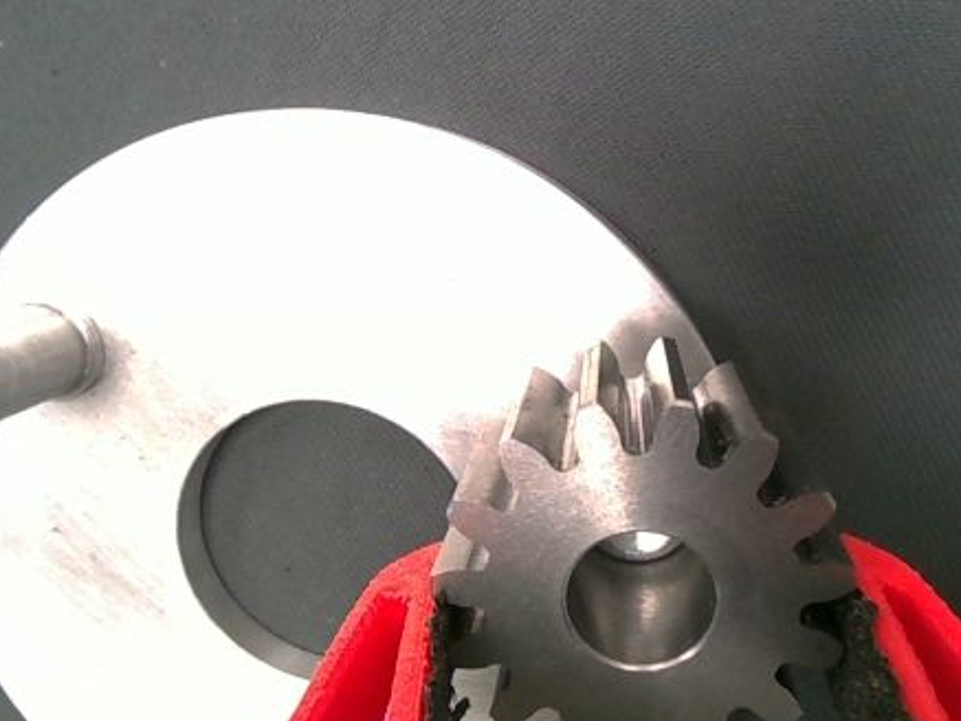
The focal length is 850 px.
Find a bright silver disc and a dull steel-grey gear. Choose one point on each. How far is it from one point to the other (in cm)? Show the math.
Bright silver disc: at (381, 264), depth ~ 12.0 cm
Dull steel-grey gear: at (625, 570), depth ~ 9.6 cm
Offset across the image ~ 5.0 cm
Depth offset = 12.0 - 9.6 = 2.4 cm
Straight-line distance = sqrt(offset across the image**2 + depth offset**2) = sqrt(5.0**2 + 2.4**2) = 5.5 cm
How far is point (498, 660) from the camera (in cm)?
8.4
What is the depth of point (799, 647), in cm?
8.2
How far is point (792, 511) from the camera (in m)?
0.078
